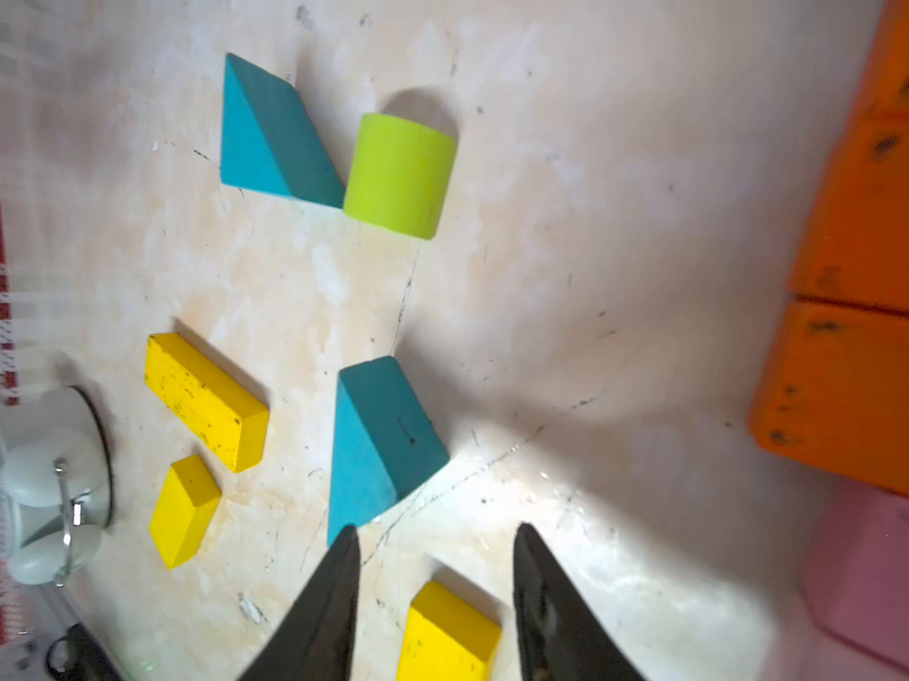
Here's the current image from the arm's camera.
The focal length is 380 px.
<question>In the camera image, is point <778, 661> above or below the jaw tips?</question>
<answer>below</answer>
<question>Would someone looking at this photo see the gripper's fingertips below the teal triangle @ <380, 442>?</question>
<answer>yes</answer>
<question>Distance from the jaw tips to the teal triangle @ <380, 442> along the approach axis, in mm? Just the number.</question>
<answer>25</answer>
